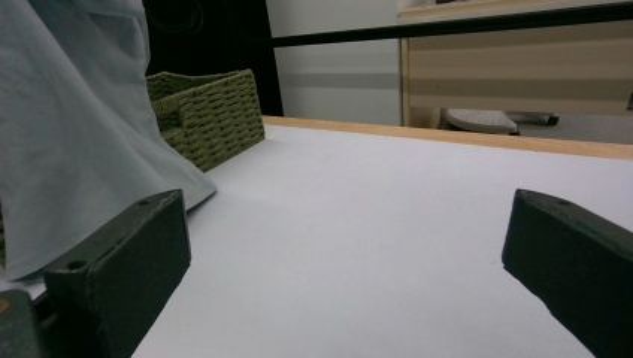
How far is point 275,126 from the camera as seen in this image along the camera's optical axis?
2.072 feet

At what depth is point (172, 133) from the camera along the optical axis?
430 mm

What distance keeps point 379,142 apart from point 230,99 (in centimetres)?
23.6

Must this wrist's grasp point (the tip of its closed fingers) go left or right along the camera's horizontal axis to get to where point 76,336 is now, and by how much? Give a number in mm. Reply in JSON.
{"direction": "left", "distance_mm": 51}

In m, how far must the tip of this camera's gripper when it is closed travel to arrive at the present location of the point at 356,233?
0.201

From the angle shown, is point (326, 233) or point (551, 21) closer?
point (326, 233)

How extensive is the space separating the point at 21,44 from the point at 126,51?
0.095 metres

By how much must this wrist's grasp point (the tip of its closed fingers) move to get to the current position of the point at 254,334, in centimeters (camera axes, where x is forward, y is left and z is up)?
(11.1, 5.1, -10.2)

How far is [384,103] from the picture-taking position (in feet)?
5.282

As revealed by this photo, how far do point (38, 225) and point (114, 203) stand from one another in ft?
0.211

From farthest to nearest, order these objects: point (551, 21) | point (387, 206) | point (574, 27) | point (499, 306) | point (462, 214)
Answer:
point (574, 27)
point (551, 21)
point (387, 206)
point (462, 214)
point (499, 306)

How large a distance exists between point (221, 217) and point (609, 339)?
345 millimetres

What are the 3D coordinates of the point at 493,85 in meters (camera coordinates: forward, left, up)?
(1.336, -0.734, 0.385)

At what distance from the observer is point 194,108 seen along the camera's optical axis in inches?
17.73

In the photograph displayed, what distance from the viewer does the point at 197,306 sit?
25.3 centimetres

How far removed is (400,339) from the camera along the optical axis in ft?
0.675

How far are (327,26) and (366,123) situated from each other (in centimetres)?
51.0

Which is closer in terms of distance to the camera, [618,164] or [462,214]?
[462,214]

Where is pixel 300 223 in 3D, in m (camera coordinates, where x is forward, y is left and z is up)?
(0.335, 0.016, -0.046)

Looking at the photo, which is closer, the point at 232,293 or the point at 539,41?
the point at 232,293

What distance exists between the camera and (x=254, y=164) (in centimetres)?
48.2

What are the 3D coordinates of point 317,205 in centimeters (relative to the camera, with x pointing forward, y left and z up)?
(35.9, -0.1, -2.9)

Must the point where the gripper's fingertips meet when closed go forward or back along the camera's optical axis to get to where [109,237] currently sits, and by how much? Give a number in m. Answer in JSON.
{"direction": "back", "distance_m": 0.050}

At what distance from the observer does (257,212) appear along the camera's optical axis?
0.364 metres

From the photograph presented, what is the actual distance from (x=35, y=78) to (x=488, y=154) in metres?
0.485

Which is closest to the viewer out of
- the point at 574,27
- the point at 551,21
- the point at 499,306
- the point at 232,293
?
the point at 499,306

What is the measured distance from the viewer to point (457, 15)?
126.8cm
